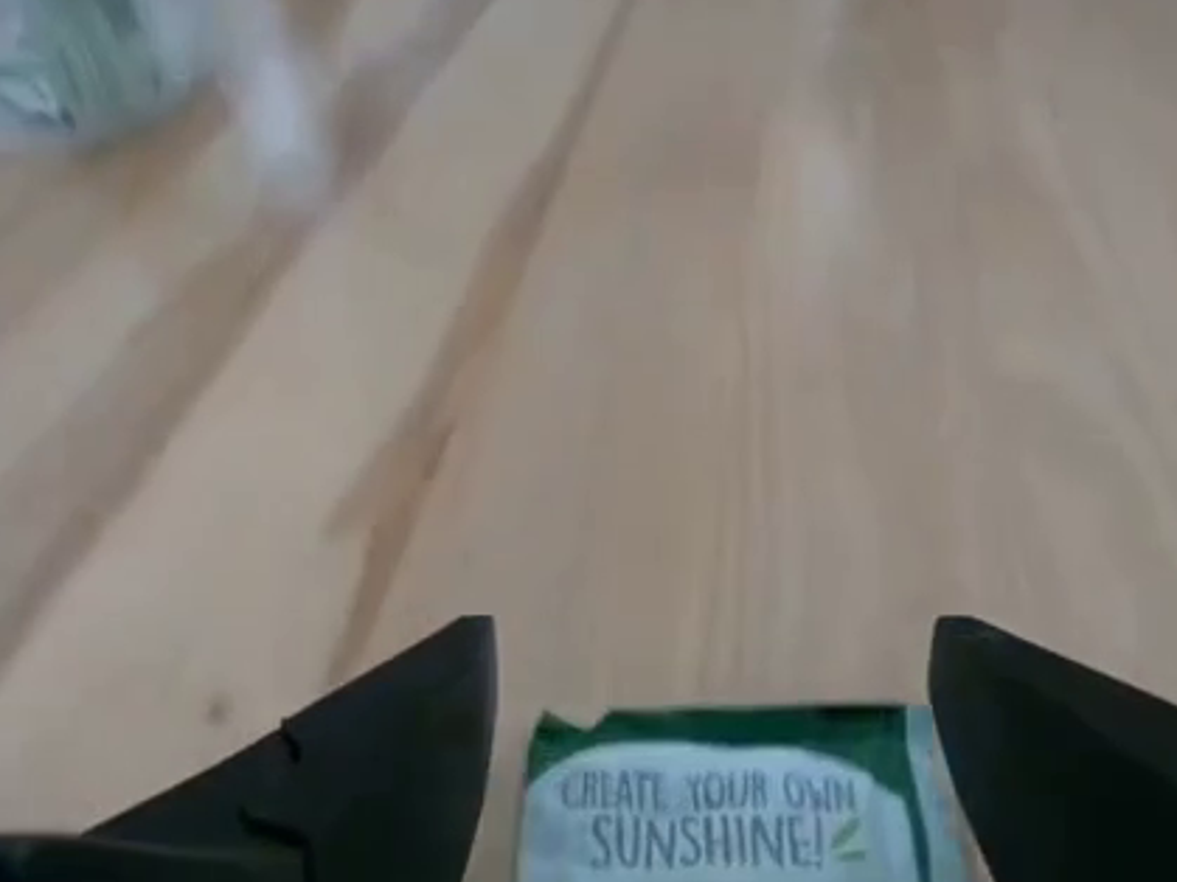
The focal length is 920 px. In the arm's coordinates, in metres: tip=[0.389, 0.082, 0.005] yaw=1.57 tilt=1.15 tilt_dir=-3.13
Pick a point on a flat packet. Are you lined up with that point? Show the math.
Flat packet: at (723, 841)
Going straight down, the gripper lands at: (705, 744)
Offset right in the image ≈ 0.001 m
Offset up in the image ≈ -0.013 m
Image right, in the arm's axes = (cos(yaw), sin(yaw)) = (cos(1.57), sin(1.57)) = (0.001, 1.000)
Image up, in the arm's axes = (-sin(yaw), cos(yaw)) = (-1.000, 0.001)
Move = offset right · image right + offset up · image up = 0.001 · (0.001, 1.000) + (-0.013) · (-1.000, 0.001) = (0.013, 0.001) m
New position = tip + move = (0.389, 0.082) + (0.013, 0.001) = (0.402, 0.083) m
Length of the move = √(0.013² + 0.001²) = 0.013 m
Lined up (within 0.02 m)? 0.013 < 0.02, so yes
